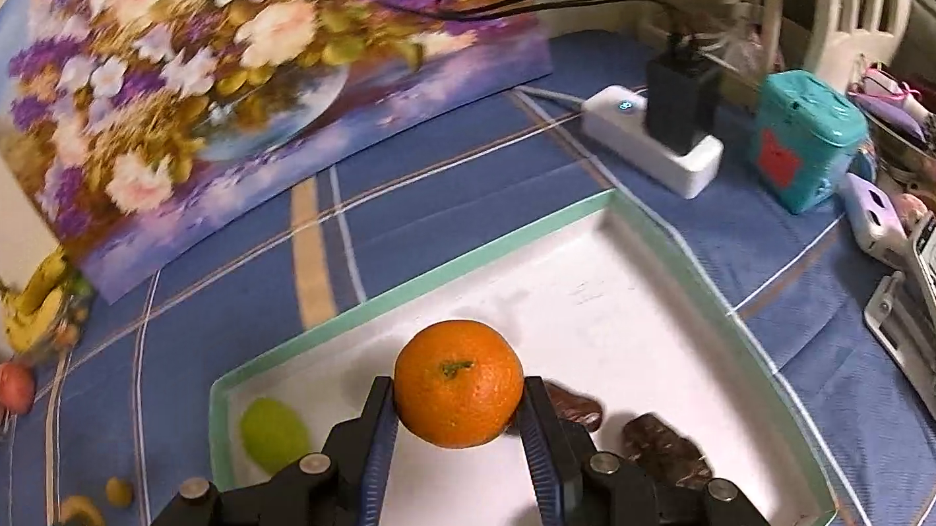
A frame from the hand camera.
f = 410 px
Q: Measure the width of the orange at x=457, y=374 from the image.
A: About 4cm across.
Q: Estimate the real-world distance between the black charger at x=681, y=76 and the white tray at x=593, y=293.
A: ~15cm
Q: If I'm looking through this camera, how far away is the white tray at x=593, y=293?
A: Around 23cm.
